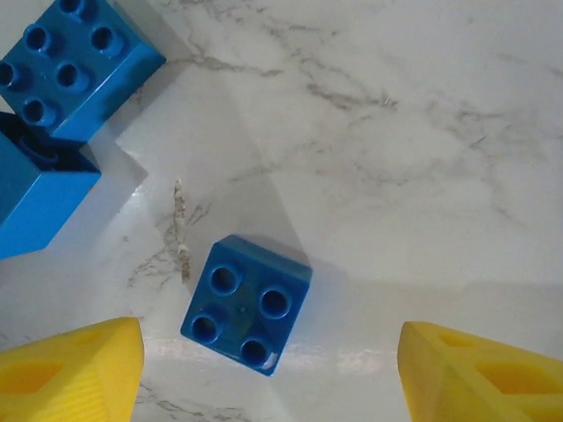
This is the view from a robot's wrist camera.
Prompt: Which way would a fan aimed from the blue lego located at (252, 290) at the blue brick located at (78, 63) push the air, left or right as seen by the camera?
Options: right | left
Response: left

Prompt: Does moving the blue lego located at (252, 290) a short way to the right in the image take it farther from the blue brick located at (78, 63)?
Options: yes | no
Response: yes

